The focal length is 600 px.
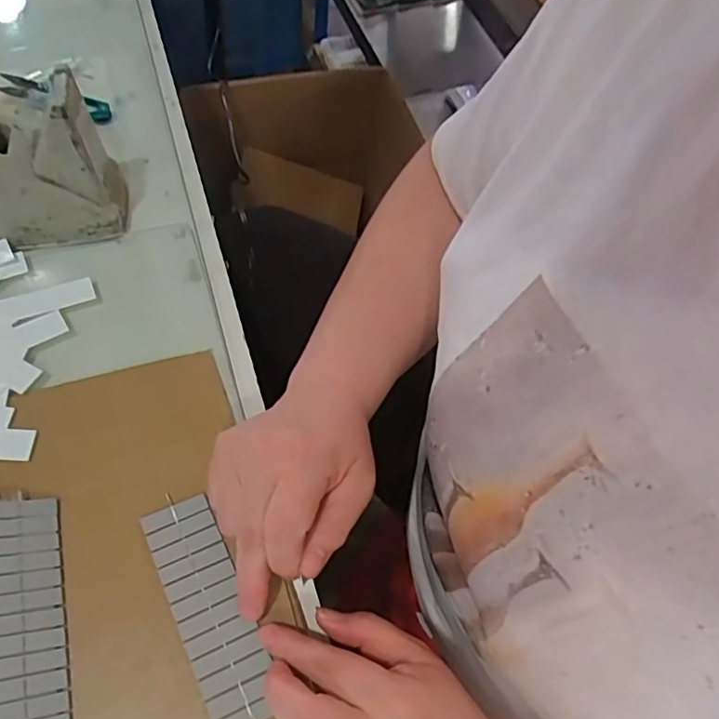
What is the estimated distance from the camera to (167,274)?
44.0 cm

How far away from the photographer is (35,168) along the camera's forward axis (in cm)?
40.6

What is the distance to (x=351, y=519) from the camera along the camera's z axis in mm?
312

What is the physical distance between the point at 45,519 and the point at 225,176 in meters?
0.787

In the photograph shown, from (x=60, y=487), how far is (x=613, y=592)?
0.296 meters

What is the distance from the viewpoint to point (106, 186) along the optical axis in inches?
17.17

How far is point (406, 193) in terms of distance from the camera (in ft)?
1.417

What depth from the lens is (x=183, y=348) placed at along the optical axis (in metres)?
0.410

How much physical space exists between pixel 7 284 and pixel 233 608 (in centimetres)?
28.1

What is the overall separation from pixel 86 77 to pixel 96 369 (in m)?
0.317

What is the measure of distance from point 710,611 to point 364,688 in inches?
5.79

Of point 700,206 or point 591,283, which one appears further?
point 591,283

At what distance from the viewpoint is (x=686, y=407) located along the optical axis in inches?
9.02

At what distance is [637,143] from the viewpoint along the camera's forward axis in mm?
251

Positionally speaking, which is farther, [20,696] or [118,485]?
[118,485]

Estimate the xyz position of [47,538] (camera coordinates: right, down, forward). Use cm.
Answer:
(-17.7, 10.2, 31.5)

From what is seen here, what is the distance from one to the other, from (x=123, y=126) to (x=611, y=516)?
1.627 ft

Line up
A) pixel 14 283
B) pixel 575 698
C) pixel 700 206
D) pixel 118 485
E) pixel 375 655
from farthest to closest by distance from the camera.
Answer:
pixel 14 283 > pixel 118 485 > pixel 375 655 > pixel 575 698 > pixel 700 206

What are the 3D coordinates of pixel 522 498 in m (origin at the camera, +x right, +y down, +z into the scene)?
(0.074, 0.066, 0.282)

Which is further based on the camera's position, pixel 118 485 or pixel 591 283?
pixel 118 485

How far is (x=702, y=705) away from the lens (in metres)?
0.213

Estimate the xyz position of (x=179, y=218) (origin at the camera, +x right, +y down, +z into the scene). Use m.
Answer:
(-0.143, -0.108, 0.476)

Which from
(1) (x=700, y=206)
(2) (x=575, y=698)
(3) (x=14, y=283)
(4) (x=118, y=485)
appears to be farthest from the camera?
(3) (x=14, y=283)
